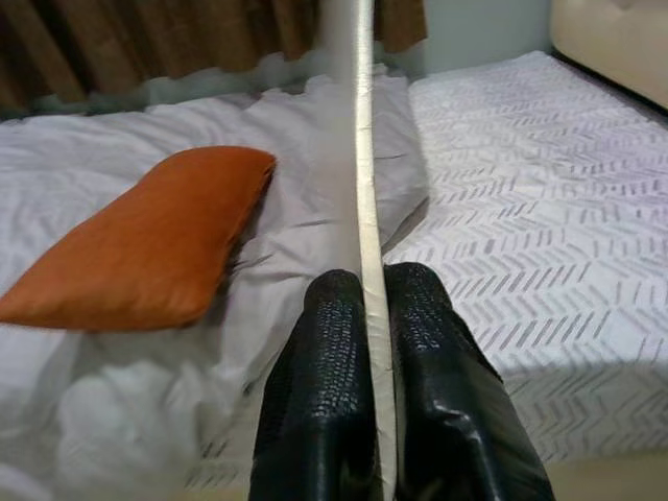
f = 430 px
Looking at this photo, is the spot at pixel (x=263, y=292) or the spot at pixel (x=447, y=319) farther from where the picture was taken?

The spot at pixel (x=263, y=292).

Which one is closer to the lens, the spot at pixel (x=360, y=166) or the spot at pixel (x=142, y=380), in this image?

The spot at pixel (x=360, y=166).

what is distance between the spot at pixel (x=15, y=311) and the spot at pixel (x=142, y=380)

144 mm.

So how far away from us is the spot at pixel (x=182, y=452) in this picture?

462 mm.

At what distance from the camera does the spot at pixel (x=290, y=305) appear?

497 mm.

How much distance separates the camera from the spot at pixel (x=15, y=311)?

427 mm.

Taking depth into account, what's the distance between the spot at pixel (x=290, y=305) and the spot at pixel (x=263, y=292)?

38 mm.

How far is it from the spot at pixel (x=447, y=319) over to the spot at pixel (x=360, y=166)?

38 mm.

